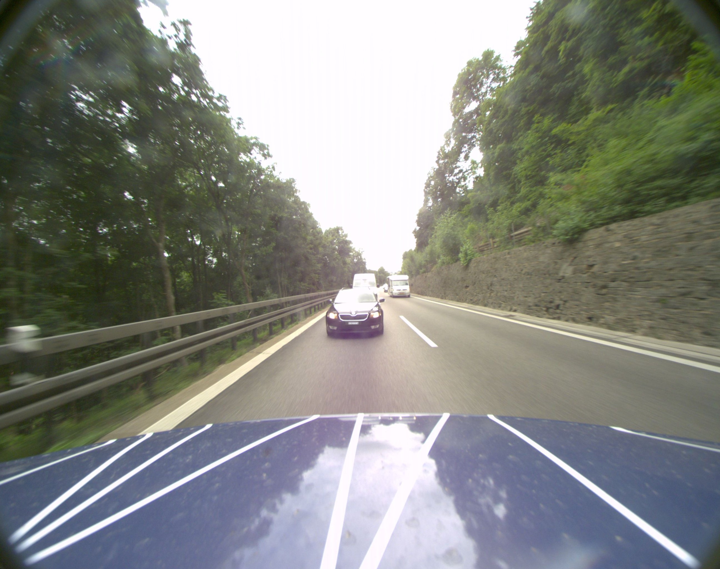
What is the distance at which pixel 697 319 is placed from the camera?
516 cm

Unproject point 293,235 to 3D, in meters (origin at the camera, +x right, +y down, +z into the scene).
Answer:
(-6.95, -5.28, 25.90)

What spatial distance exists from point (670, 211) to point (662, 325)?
2.87 meters

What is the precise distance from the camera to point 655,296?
236 inches

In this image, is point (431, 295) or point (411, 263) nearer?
point (431, 295)

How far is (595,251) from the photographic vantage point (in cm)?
783

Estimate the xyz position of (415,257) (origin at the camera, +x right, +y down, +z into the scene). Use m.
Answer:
(8.46, -4.70, 39.35)

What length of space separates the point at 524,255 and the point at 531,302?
2.46m

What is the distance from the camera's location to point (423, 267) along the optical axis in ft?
114

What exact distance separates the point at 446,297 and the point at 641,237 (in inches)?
575

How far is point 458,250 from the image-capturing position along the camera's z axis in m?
21.0

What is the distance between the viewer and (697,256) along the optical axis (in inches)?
213

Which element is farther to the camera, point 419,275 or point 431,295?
point 419,275

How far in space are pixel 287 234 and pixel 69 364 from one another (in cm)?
2211

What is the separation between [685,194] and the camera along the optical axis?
6070 mm

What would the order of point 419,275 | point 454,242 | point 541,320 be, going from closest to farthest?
point 541,320 → point 454,242 → point 419,275

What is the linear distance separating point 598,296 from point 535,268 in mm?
3302

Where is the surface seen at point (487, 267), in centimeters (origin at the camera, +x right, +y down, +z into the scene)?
(739, -115, 1480)

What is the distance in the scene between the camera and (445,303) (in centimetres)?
1942

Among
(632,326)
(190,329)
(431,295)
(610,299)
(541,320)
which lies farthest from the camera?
(431,295)

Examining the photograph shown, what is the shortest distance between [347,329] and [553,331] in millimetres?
6509

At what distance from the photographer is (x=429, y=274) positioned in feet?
96.0

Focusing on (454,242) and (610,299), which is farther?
(454,242)
